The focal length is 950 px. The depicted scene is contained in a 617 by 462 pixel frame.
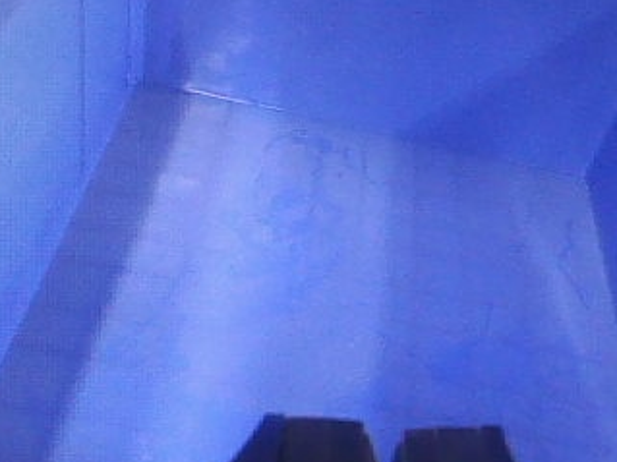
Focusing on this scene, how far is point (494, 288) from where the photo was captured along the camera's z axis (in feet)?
1.782

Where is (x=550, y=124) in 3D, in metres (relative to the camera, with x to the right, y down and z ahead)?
(0.160, -0.071, 0.628)

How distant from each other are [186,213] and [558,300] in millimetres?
218

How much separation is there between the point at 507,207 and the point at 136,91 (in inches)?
9.77

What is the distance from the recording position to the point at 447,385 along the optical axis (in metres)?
0.477

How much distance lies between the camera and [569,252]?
1.909 ft

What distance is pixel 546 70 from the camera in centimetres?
60.5

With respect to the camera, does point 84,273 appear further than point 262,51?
No

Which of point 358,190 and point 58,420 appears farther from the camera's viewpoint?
point 358,190

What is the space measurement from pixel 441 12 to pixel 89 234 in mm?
252

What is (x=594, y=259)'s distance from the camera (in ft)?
1.898

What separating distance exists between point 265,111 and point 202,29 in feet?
0.218

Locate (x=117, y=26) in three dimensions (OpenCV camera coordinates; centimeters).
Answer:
(-10.8, -11.6, 55.2)

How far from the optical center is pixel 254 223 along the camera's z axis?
0.547 metres

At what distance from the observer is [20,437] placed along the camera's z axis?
1.328ft

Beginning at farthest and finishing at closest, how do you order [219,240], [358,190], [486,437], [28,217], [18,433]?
1. [358,190]
2. [219,240]
3. [28,217]
4. [18,433]
5. [486,437]

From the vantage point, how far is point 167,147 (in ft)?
1.913

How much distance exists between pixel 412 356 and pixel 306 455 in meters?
0.391

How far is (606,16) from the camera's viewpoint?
0.582 m

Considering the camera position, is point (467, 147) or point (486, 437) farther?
point (467, 147)

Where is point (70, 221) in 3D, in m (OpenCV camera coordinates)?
(-0.126, -0.005, 0.515)

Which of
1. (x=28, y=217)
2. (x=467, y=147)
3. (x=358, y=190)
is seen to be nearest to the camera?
(x=28, y=217)

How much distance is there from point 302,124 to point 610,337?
9.47 inches
